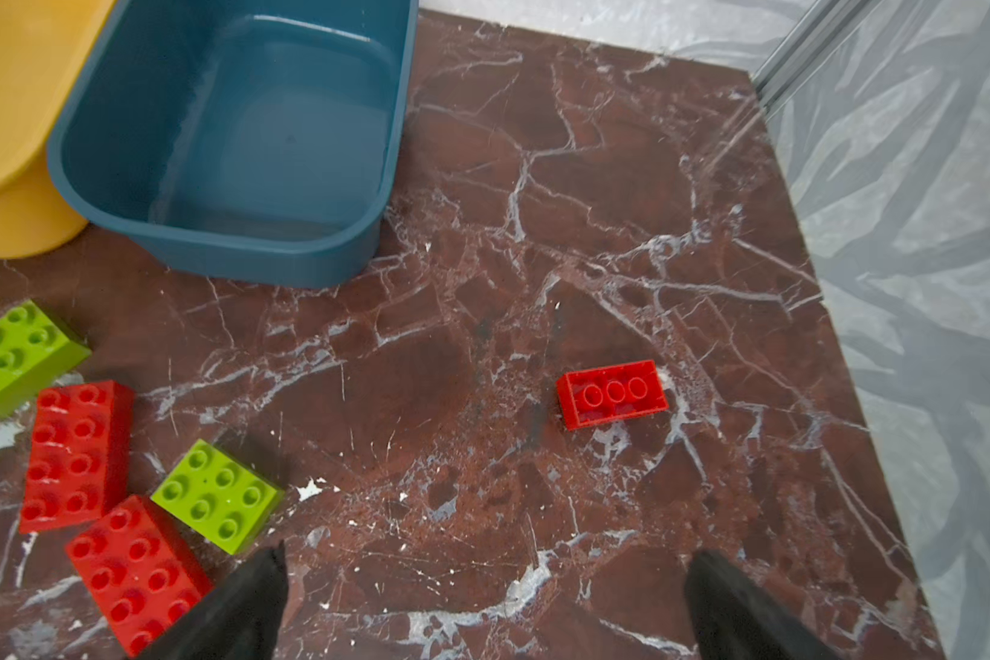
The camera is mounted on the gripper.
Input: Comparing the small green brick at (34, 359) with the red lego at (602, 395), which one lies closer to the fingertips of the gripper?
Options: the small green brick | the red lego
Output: the red lego
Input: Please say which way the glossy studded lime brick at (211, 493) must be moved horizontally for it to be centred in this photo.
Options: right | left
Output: right
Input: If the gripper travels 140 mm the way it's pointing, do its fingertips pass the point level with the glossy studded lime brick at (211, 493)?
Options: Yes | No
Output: Yes
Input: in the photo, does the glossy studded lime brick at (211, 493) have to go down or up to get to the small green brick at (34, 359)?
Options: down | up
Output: up
